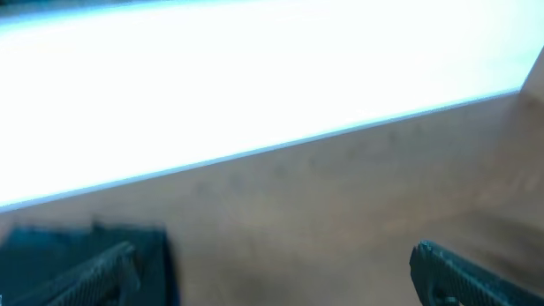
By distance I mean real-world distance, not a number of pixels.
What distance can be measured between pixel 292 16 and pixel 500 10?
56.2cm

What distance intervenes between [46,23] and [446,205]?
2.726ft

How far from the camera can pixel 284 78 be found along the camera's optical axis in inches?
26.46

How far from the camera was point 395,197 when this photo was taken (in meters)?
0.620

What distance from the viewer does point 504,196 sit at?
1.980 feet

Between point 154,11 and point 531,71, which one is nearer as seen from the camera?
point 154,11

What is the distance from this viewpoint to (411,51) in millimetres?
723

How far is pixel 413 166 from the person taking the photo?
0.690 m

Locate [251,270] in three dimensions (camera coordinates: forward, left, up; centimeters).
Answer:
(51.4, 3.7, -21.2)

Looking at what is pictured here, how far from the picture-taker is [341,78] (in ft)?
2.343

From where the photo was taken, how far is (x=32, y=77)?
1.747 ft

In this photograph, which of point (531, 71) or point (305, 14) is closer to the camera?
point (305, 14)

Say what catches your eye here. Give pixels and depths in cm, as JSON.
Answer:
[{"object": "dark cloth", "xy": [44, 262], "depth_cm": 39.1}]

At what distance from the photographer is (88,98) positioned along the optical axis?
22.86 inches

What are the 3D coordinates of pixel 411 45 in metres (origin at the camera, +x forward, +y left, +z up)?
(0.713, -0.351, 0.270)

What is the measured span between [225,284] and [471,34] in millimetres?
848

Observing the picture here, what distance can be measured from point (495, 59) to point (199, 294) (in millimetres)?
987

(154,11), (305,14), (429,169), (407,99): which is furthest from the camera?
(407,99)
